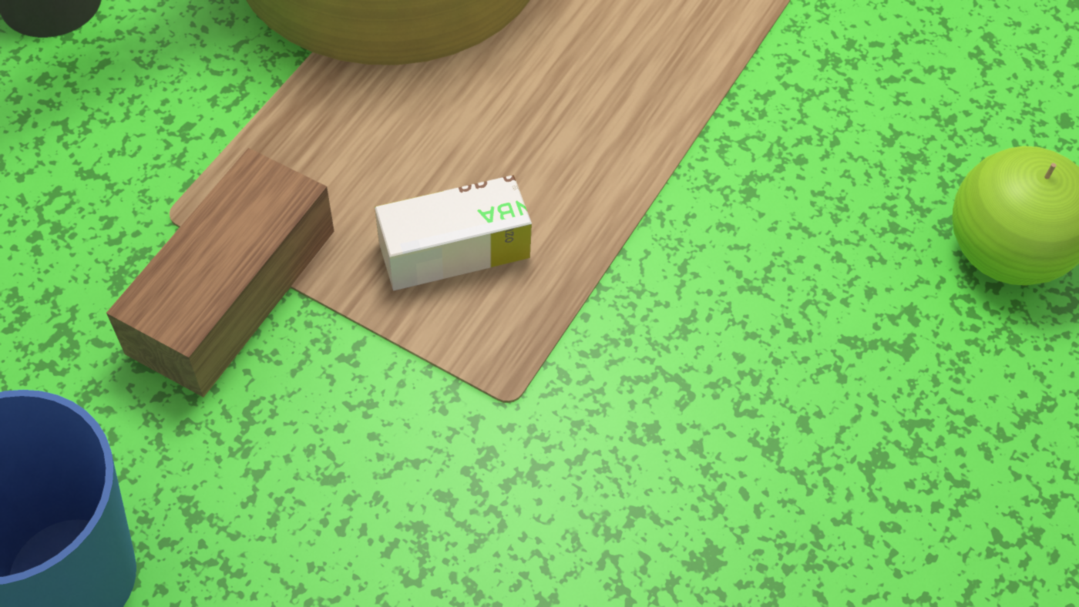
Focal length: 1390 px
**need distance the box located at [453, 232] to the block located at [223, 272]
Report lengths in meters.**
0.117

**Quick one: the point at [3, 392] nearer the lens than the box located at [453, 232]? Yes or no?**
Yes.

**Is the point at [1061, 170] or is the point at [697, 72] the farther one from the camera?**
point at [697, 72]

